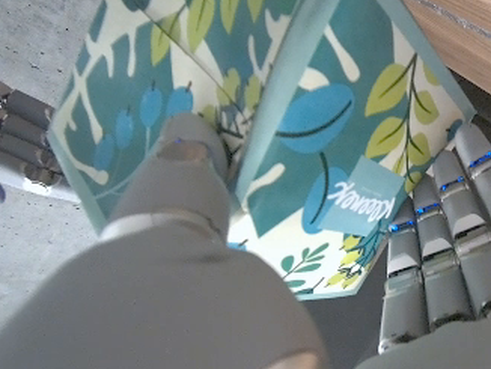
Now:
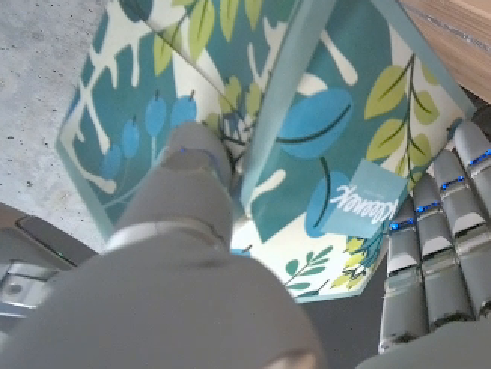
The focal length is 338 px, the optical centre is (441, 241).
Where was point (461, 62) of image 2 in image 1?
[434, 35]
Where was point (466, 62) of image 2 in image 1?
[438, 35]
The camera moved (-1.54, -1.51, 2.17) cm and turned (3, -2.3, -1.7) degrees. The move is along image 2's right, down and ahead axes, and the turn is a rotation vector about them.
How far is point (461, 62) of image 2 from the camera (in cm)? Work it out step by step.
In image 1: (434, 35)
Lens distortion: small, but non-square pixels can throw off triangulation
Depth by eye ≈ 68.5 cm
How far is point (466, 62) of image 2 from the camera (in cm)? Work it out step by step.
In image 1: (438, 35)
Lens distortion: small, but non-square pixels can throw off triangulation
Depth by eye ≈ 66.5 cm
